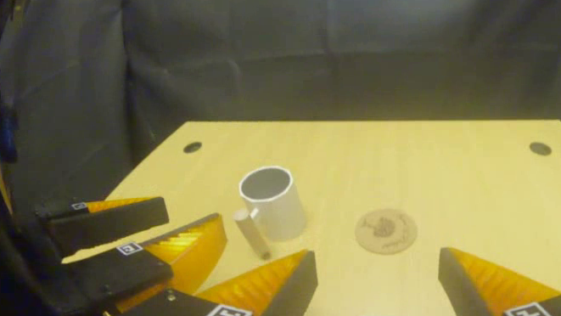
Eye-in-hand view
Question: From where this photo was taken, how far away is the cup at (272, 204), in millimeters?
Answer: 325 mm, roughly.

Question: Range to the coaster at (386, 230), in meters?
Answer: 0.34 m.

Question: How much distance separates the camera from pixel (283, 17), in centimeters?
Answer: Approximately 68 cm.

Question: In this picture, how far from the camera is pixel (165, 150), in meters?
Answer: 0.82 m, roughly.

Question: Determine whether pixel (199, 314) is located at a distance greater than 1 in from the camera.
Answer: yes

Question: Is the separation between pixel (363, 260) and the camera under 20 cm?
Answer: no

